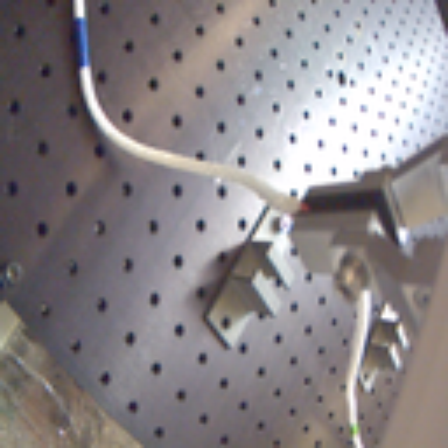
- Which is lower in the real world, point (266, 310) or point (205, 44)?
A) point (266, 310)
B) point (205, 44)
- B
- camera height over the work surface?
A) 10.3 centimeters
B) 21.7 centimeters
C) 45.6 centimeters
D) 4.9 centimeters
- B
